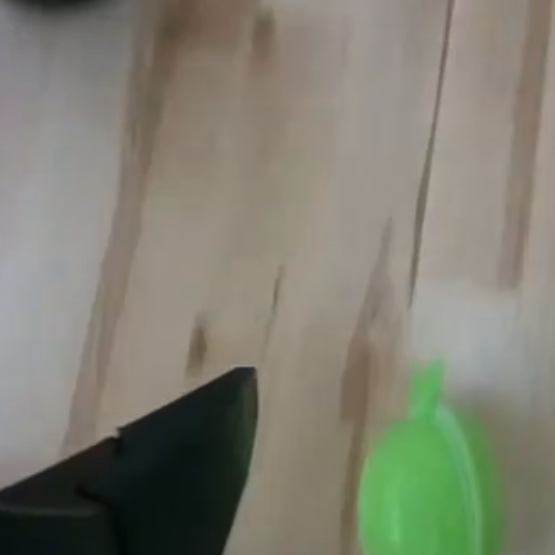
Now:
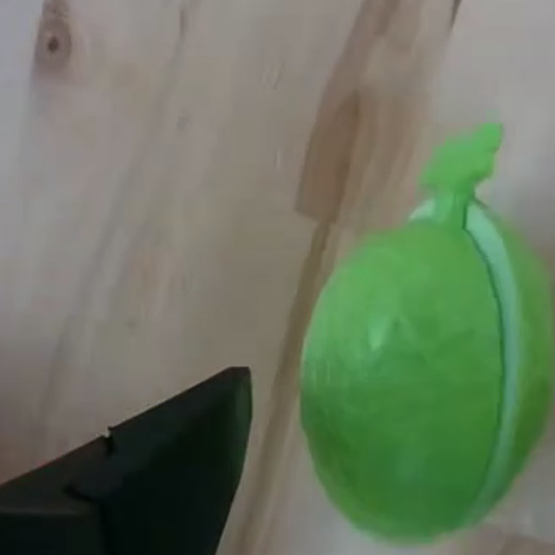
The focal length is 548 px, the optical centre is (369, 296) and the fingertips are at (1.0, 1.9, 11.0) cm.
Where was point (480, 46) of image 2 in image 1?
[428, 316]
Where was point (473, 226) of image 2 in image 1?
[438, 418]
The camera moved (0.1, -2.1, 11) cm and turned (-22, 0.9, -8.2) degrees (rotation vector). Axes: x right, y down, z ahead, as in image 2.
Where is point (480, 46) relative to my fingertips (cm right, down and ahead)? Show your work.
In image 1: (428, 316)
Lens distortion: small
With the camera's turn undone = (428, 316) rotated by (22, -0.9, 8.2) degrees = (435, 107)
Shift in y = 107 - 46 = 61 px
Pixels from centre = 107 - 296 = -189 px
Depth = (focal length * move down - pixels from centre * move ahead) / shift = (548 * (-2.1) - (-189) * 11) / 61 = (-1150.8 - (-2079)) / 61 = 928.2 / 61 = 15.2 cm
Right of the camera = (x - centre x) * depth / focal length = (480 - 369) * 15.2 / 548 = 3.1 cm
Down from the camera = (y - centre y) * depth / focal length = (46 - 296) * 15.2 / 548 = -6.9 cm
From the fingertips = (right, down, depth) - fingertips = (3.1, -6.9, 15.2) - (1.0, 1.9, 11.0) = (2.1, -8.8, 4.2) cm
If I closed now, would that point be between the fingertips? no
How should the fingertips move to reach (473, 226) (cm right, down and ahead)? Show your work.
In image 1: (438, 418)
Lens distortion: small
With the camera's turn undone = (438, 418) rotated by (22, -0.9, 8.2) degrees = (426, 213)
Shift in x = 426 - 473 = -47 px
Pixels from centre = 426 - 369 = 57 px
Depth = (focal length * move right - pixels from centre * move ahead) / shift = (548 * 0.1 - 57 * 11) / (-47) = (54.8 - 627) / (-47) = -572.2 / (-47) = 12.2 cm
Right of the camera = (x - centre x) * depth / focal length = (473 - 369) * 12.2 / 548 = 2.3 cm
Down from the camera = (y - centre y) * depth / focal length = (226 - 296) * 12.2 / 548 = -1.6 cm
From the fingertips = (right, down, depth) - fingertips = (2.3, -1.6, 12.2) - (1.0, 1.9, 11.0) = (1.3, -3.5, 1.2) cm
If I closed now, would that point be between the fingertips? no
